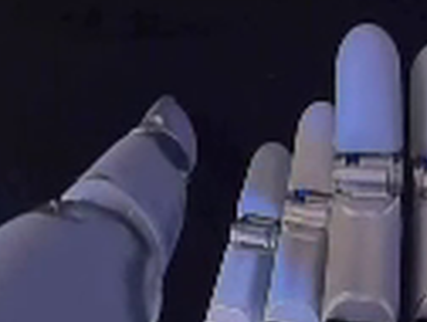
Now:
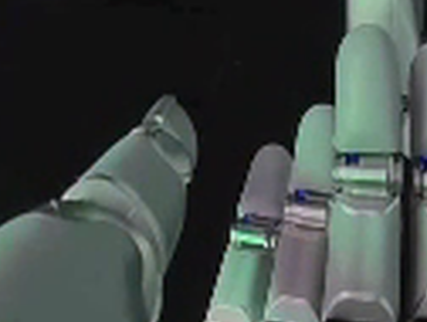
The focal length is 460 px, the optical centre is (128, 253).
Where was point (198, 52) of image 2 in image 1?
[232, 76]
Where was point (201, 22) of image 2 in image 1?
[231, 44]
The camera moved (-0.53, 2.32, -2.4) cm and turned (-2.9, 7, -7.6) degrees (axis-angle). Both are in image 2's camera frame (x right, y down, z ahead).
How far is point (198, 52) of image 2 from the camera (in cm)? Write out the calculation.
Match in image 1: (232, 76)
Lens distortion: too large to triangulate
Estimated depth ≈ 68.7 cm
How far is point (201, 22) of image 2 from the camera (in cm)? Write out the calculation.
Match in image 1: (231, 44)
Lens distortion: too large to triangulate
Estimated depth ≈ 69.6 cm
